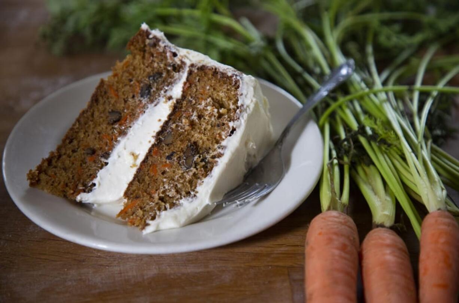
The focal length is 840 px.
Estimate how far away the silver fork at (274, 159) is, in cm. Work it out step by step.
Opposite edges: (354, 61), (228, 204)
Actual span ≈ 11.0 cm
Span in the image = √((354 - 228)² + (204 - 61)²) = 191 px
Distance from the camera = focal length · actual span / span in the image = 840 · 11.0 / 191 = 48.4 cm
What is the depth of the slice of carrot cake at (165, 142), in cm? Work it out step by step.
Opposite edges: (28, 181), (266, 99)
Actual span ≈ 14.4 cm
Span in the image = √((266 - 28)² + (181 - 99)²) = 252 px
Distance from the camera = focal length · actual span / span in the image = 840 · 14.4 / 252 = 48.0 cm
